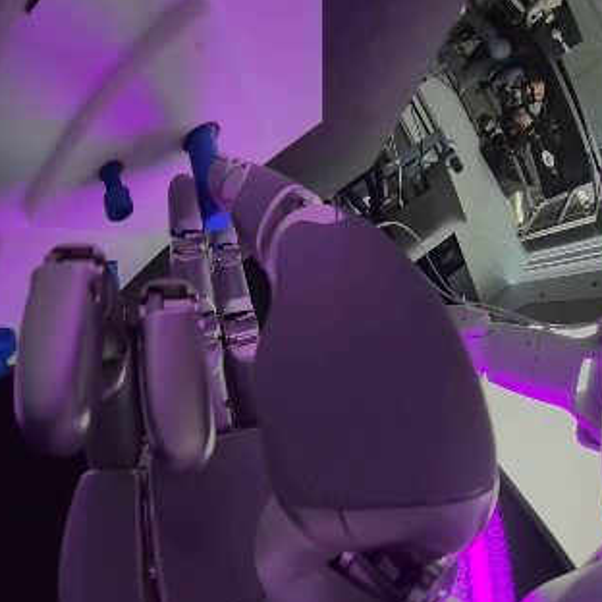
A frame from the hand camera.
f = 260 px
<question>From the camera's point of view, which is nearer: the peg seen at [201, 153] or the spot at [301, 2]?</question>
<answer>the spot at [301, 2]</answer>
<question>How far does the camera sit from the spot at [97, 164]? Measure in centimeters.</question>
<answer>8.5 cm</answer>
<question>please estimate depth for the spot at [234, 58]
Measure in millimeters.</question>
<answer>93 mm</answer>
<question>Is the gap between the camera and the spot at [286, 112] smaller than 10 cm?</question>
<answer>no</answer>
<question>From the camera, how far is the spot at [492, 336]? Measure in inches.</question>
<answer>14.9 in</answer>
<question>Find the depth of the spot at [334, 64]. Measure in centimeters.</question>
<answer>15.0 cm</answer>
